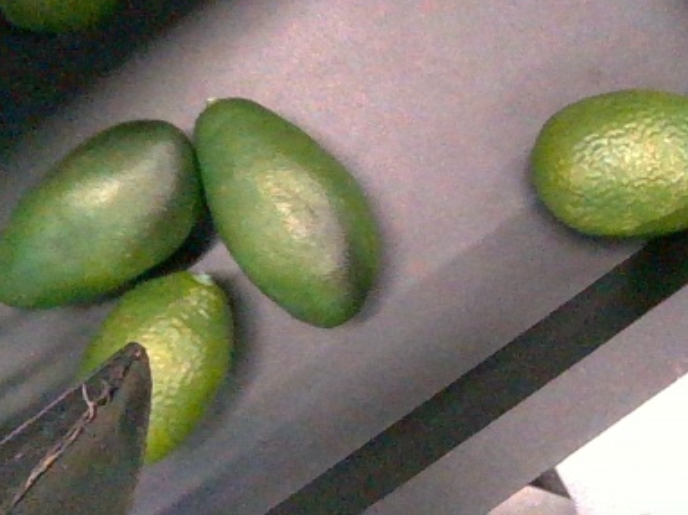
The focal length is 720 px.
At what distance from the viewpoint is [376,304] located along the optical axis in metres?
0.305

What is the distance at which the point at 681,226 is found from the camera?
0.257m

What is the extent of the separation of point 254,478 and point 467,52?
0.203m

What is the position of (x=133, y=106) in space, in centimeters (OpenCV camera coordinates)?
(-8.9, -6.4, 30.5)

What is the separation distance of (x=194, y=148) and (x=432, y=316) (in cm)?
11.9

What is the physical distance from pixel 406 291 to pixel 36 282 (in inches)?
5.67

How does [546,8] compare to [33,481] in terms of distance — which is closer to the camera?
[33,481]

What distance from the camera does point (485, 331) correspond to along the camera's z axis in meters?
0.303

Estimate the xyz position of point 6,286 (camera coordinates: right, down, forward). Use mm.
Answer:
(-126, 10, 276)

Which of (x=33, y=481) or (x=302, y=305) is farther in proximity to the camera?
(x=302, y=305)

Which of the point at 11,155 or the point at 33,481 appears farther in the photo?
the point at 11,155

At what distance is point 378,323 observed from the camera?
0.306 metres

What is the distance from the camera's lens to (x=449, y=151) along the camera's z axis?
11.80 inches

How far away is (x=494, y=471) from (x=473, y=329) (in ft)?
0.256

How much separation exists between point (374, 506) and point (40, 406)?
0.157 metres

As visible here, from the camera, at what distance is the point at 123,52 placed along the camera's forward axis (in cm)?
30.4

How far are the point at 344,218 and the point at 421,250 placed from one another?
0.188 ft

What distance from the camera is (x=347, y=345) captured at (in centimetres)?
30.8

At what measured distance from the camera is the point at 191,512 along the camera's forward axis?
31.6cm

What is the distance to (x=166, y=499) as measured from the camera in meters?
0.317

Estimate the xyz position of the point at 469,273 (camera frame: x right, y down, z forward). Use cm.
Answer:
(5.3, 0.7, 30.2)
